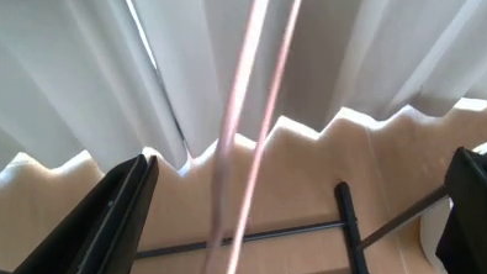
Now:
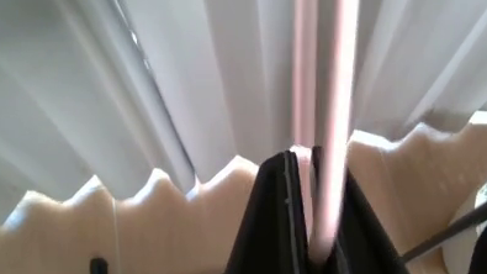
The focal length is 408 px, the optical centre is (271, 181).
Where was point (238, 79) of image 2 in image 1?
[228, 52]
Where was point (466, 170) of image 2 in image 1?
[447, 154]
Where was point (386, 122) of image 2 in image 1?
[372, 102]
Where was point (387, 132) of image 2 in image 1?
[373, 111]
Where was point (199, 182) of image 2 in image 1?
[190, 157]
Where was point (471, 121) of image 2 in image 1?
[456, 106]
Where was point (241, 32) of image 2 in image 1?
[231, 6]
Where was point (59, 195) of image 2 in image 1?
[49, 162]
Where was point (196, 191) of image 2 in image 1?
[188, 166]
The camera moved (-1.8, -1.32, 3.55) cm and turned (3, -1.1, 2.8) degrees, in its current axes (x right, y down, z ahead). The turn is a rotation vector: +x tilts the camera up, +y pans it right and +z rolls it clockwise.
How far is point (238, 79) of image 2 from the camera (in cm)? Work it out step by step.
In image 1: (228, 52)
Lens distortion: small
Corrected for the turn = (228, 52) rotated by (-3, 1.1, -2.8) degrees = (231, 77)
Shift in x = 231 - 238 = -7 px, too small to triangulate
Depth ≈ 82.2 cm
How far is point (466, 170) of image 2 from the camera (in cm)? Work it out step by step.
In image 1: (447, 154)
Lens distortion: small
Corrected for the turn = (447, 154) rotated by (-3, 1.1, -2.8) degrees = (455, 166)
Shift in x = 455 - 466 = -11 px
Pixels from centre = 455 - 271 = 184 px
Depth = (focal length × move right - pixels from centre × move ahead) / shift = (408 × (-1.8) - 184 × 3.55) / (-11) = (-734.4 - 653.2) / (-11) = -1387.6 / (-11) = 126.1 cm
